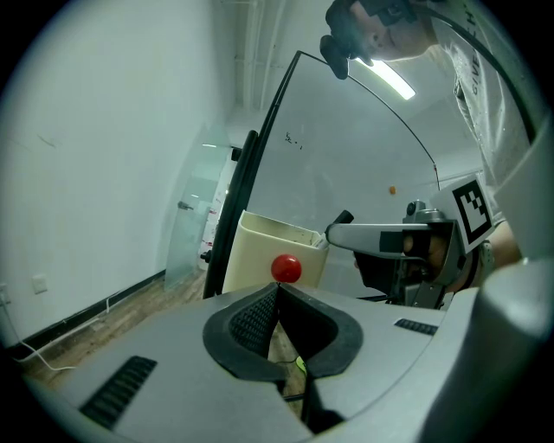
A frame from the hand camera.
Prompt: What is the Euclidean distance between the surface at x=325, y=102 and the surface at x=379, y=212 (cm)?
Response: 39.5 cm.

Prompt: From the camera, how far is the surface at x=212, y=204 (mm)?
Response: 2305 mm.

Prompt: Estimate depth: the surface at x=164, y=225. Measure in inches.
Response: 51.8 in.

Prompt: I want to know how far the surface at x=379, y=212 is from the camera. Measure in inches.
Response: 13.7 in.

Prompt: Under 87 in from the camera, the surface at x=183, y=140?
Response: Yes.

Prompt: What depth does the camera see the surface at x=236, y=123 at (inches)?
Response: 85.1 in.

